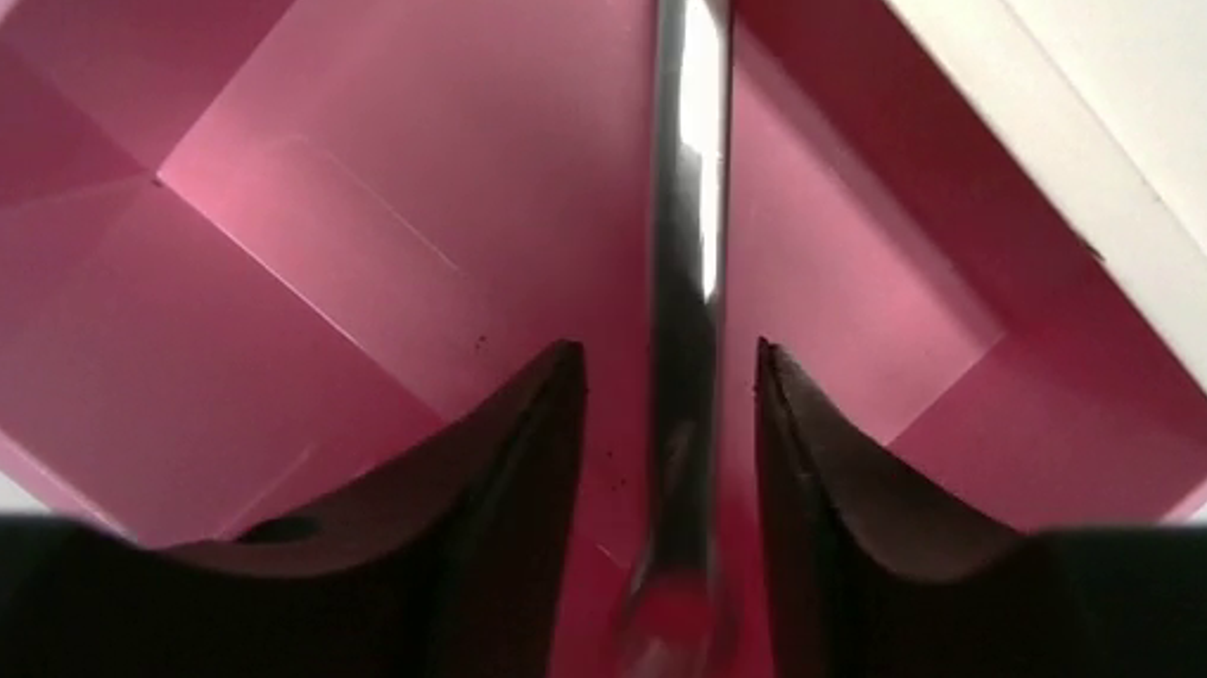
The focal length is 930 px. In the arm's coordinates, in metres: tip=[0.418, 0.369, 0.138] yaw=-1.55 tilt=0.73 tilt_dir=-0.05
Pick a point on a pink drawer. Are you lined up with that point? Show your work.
Pink drawer: at (297, 110)
Where the gripper would land if lowered vertically: (665, 334)
Error right in the picture ~ -0.069 m
Error up in the picture ~ 0.039 m
Picture right, in the arm's axes = (cos(yaw), sin(yaw)) = (cos(-1.55), sin(-1.55)) = (0.021, -1.000)
Picture up, in the arm's axes = (-sin(yaw), cos(yaw)) = (1.000, 0.021)
Move = error right * picture right + error up * picture up = -0.069 * (0.021, -1.000) + 0.039 * (1.000, 0.021) = (0.038, 0.070) m
New position = tip + move = (0.418, 0.369) + (0.038, 0.070) = (0.456, 0.439) m
Length of the move = sqrt(0.038**2 + 0.070**2) = 0.080 m
Lined up (within 0.02 m)? 0.080 >= 0.02, so no
